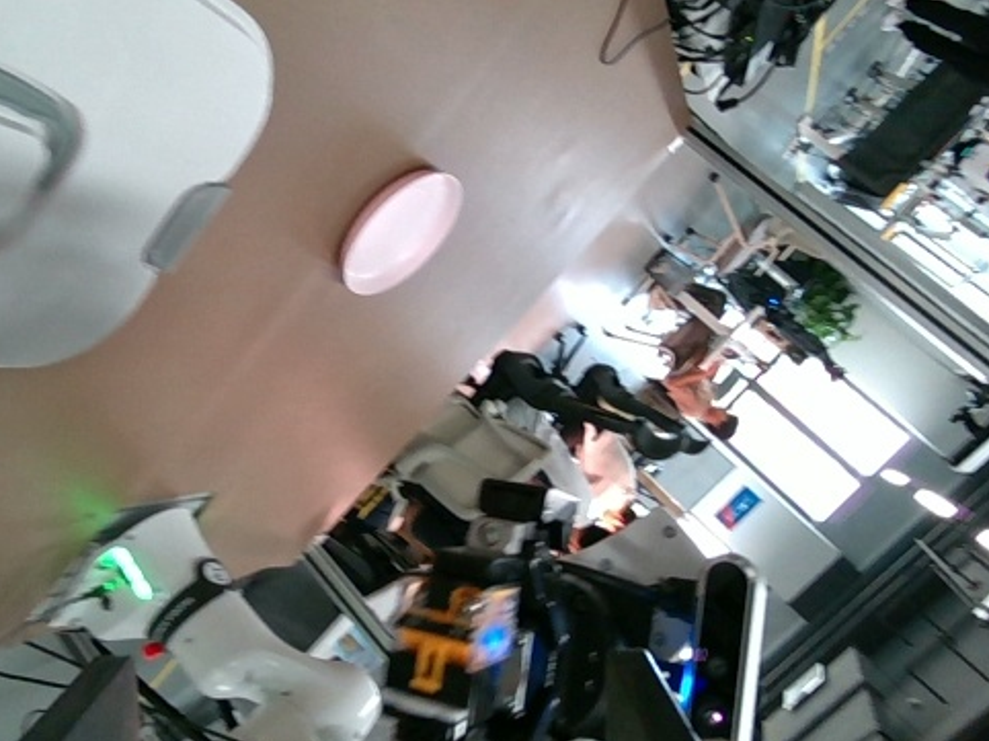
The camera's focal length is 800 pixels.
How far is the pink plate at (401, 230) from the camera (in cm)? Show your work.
True size ≈ 18.0 cm
Edge pixels: (345, 283), (451, 177)
Apparent size = √((451 - 345)² + (283 - 177)²) = 150 px
Depth = focal length · true size / apparent size = 800 · 18.0 / 150 = 96.0 cm
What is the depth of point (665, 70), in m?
1.22
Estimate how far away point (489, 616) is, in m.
0.26
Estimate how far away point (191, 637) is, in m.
1.00
